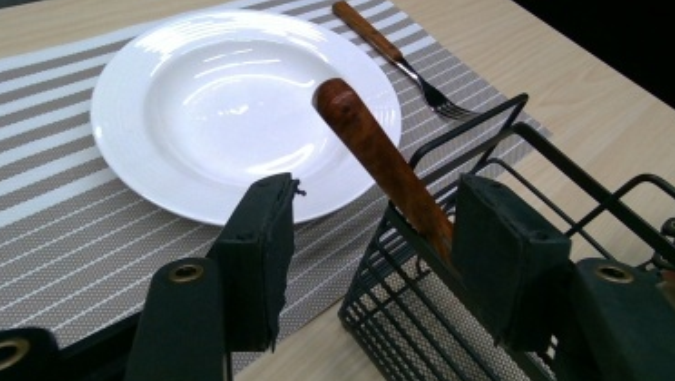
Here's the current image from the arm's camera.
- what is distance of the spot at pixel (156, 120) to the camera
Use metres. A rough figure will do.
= 0.27
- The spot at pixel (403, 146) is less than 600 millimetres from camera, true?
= Yes.
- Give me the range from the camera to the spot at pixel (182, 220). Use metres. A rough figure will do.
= 0.25
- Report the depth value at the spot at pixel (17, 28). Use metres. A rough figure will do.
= 0.33
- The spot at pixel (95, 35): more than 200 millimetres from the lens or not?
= Yes.
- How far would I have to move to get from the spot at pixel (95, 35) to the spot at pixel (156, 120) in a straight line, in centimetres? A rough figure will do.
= 14
